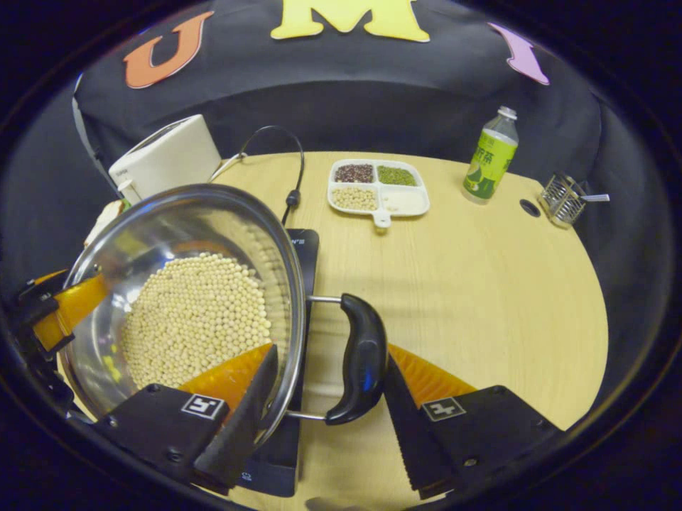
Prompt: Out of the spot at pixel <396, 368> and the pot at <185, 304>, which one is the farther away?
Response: the pot at <185, 304>

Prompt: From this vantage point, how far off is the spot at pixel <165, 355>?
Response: 5.7 in

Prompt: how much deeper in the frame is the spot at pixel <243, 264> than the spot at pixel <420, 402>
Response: 5.2 in

